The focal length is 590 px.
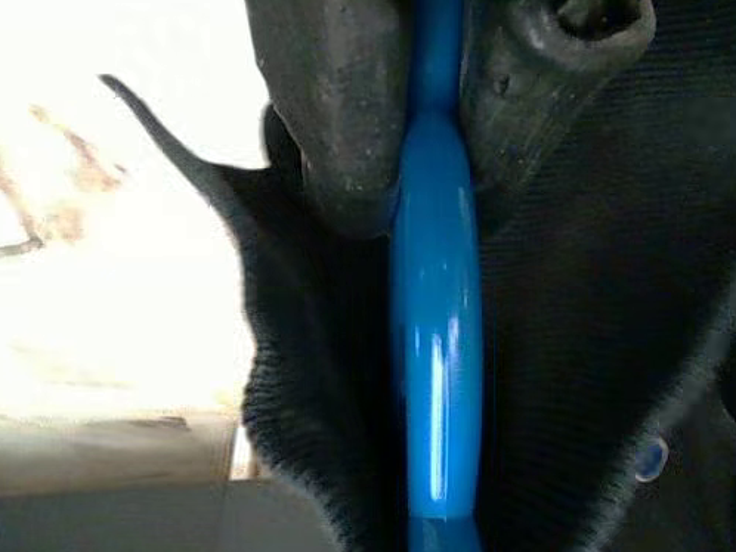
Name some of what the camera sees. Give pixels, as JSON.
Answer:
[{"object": "blue hanger", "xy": [432, 338]}]

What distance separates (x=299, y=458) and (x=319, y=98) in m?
0.046

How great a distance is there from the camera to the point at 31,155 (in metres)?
0.944

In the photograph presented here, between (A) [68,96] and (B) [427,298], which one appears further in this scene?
(A) [68,96]

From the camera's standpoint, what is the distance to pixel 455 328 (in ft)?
0.223

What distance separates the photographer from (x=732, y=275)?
0.265ft

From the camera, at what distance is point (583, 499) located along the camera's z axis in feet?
0.250

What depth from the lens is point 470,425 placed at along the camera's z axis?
0.072m

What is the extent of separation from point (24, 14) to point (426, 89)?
0.932 metres

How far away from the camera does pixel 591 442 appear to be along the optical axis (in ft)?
0.262

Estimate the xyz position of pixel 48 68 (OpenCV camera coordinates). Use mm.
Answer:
(-457, -297, 851)

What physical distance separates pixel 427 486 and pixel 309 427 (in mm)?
18

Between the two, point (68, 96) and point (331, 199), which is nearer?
point (331, 199)

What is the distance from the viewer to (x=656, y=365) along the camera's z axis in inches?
3.18

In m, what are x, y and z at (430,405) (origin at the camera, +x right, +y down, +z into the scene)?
(0.008, 0.016, 0.071)

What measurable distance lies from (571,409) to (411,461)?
2.7cm

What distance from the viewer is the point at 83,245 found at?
1.059 m

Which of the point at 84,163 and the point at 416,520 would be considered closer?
the point at 416,520
